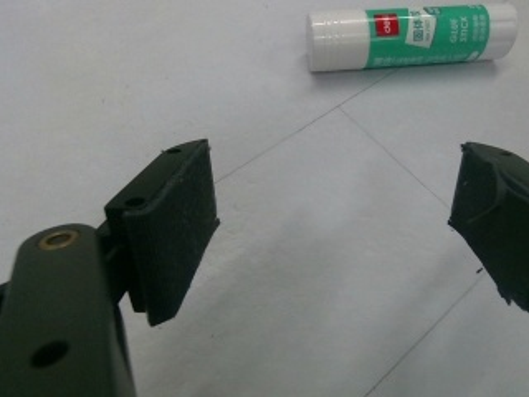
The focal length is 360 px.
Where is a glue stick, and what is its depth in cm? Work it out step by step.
Pixel: (389, 37)
Edge pixels: (309, 41), (517, 32)
Size in the image = sqrt((517 - 309)**2 + (41 - 32)**2) = 208 px
True size ~ 9.5 cm
Distance = focal length * true size / size in the image = 360 * 9.5 / 208 = 16.4 cm
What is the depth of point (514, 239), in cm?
8.2
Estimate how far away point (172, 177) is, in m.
0.083
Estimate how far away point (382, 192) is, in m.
0.145
